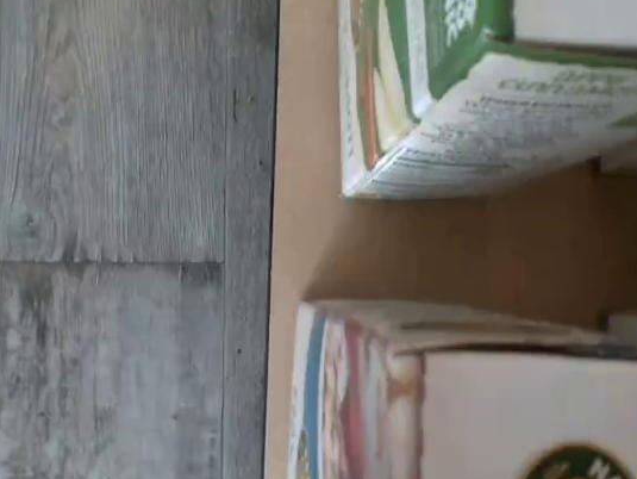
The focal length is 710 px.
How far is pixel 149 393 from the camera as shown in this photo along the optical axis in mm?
375

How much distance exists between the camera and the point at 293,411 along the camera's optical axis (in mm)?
254

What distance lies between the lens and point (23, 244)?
37.8cm

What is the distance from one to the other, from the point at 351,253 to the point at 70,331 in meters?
0.165

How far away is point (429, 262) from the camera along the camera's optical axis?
12.02 inches

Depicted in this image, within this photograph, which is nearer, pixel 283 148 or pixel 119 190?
pixel 283 148

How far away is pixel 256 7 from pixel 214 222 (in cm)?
11.8

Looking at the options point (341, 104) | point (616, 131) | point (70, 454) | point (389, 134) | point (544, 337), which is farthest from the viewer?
point (70, 454)

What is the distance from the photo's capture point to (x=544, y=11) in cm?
10.6

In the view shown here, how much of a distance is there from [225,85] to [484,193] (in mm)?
162

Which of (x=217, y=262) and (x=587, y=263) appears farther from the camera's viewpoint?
(x=217, y=262)

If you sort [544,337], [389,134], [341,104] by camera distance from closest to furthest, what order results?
[544,337]
[389,134]
[341,104]

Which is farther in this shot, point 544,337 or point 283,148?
point 283,148

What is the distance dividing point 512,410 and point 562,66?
53 mm

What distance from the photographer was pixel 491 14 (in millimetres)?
106

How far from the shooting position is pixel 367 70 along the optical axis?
21.0 cm

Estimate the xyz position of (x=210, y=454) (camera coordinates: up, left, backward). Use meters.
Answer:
(-0.112, 0.056, -0.374)

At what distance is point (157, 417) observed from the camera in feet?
1.228

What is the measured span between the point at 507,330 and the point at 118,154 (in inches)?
11.74

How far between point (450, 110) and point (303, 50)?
18.0 cm

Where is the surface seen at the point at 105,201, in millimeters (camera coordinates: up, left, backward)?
(20, 112, -381)

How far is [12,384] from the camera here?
1.223 feet

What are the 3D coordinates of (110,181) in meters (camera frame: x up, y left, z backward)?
(0.030, 0.110, -0.382)
